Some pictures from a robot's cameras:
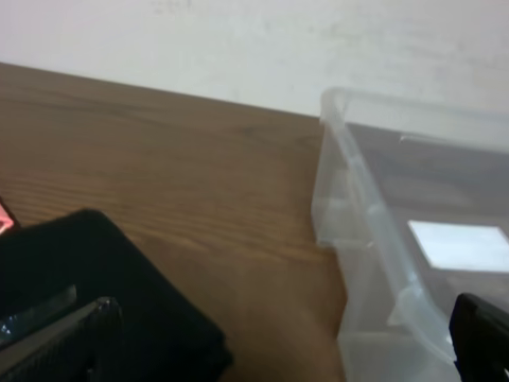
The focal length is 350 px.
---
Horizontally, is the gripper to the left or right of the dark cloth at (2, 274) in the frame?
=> Right.
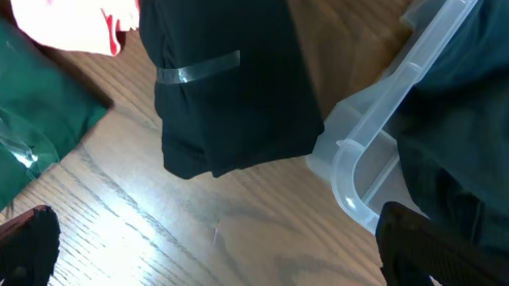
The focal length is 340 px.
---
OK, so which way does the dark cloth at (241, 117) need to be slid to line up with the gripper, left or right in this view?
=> Left.
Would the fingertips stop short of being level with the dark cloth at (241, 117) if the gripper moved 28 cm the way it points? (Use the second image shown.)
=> No.
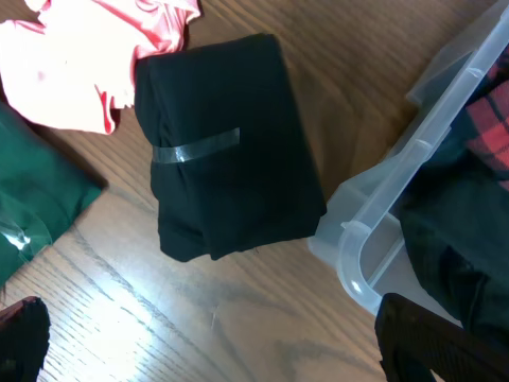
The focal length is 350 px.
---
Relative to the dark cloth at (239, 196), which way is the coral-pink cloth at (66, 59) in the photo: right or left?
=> Left.
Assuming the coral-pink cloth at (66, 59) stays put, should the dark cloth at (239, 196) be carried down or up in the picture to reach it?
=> Up.
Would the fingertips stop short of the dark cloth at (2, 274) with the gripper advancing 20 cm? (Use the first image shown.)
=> No.
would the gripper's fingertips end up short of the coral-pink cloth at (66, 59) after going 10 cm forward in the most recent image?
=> Yes.
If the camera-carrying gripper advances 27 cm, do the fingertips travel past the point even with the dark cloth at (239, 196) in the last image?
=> Yes.
